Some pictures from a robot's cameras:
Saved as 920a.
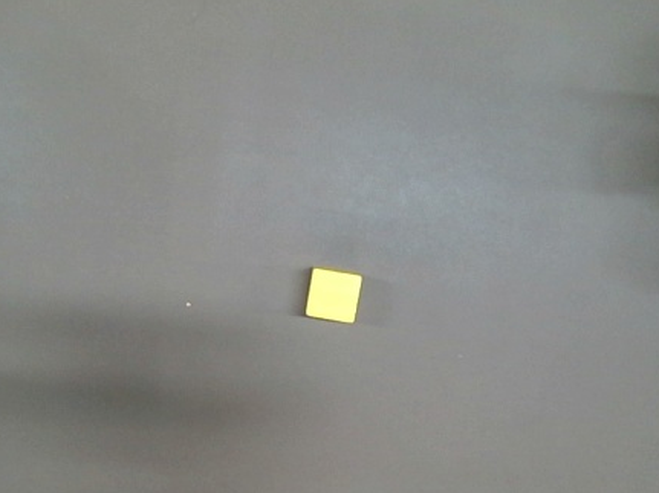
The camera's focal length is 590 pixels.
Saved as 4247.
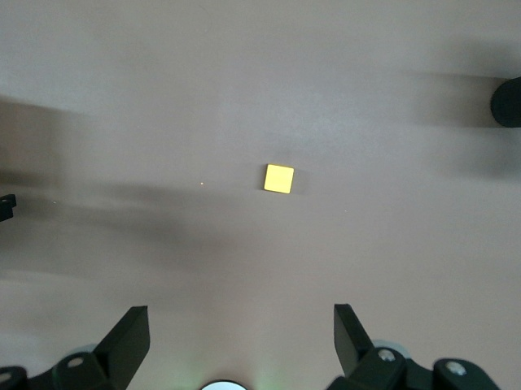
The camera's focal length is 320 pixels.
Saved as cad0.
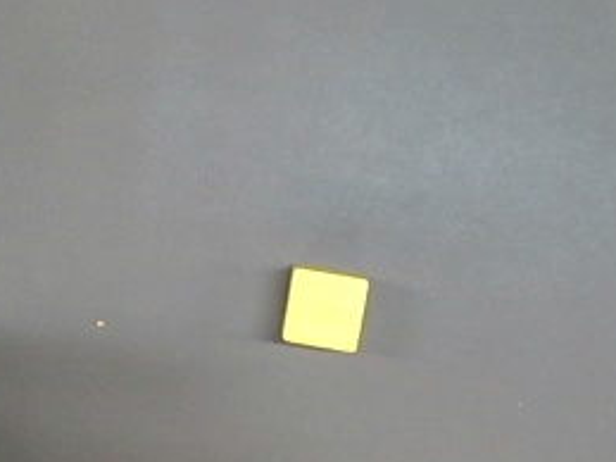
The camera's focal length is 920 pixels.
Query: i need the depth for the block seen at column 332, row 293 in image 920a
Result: 59.8 cm
